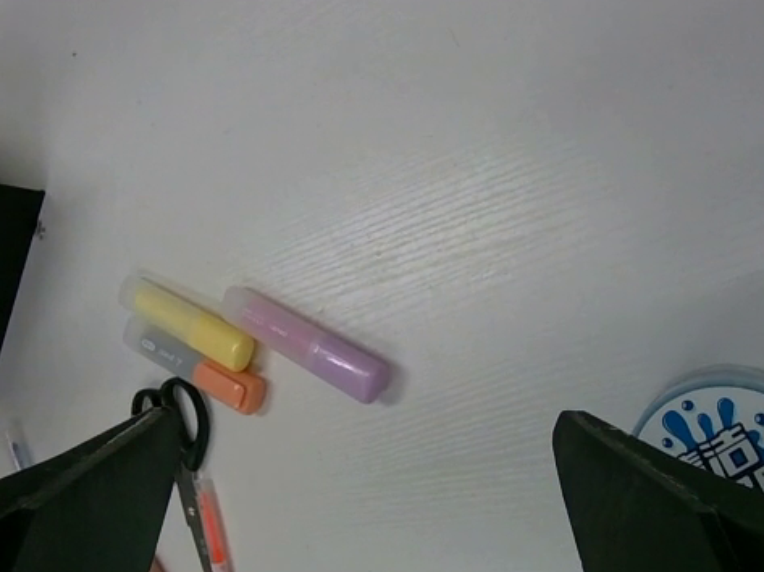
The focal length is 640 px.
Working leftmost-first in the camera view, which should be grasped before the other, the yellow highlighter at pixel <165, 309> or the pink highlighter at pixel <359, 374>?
the yellow highlighter

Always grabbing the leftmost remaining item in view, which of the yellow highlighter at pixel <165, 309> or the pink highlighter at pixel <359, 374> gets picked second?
the pink highlighter

